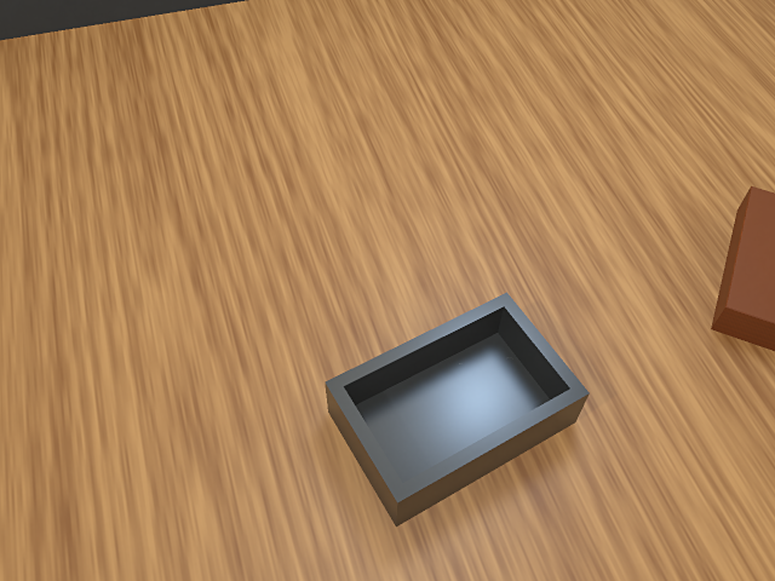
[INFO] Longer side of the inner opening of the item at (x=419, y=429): 3.9 inches
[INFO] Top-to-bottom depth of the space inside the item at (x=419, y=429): 1.0 inches
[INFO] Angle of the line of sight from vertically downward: 36 degrees
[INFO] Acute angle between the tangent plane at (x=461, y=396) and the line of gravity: 90 degrees
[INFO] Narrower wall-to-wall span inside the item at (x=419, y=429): 2.3 inches
